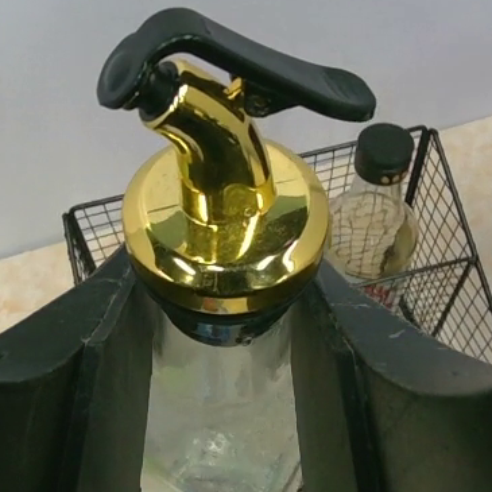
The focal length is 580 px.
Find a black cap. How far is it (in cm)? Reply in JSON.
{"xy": [383, 154], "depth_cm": 31.9}
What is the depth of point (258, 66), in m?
0.080
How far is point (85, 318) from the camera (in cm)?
8.9
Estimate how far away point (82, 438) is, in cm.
6.4
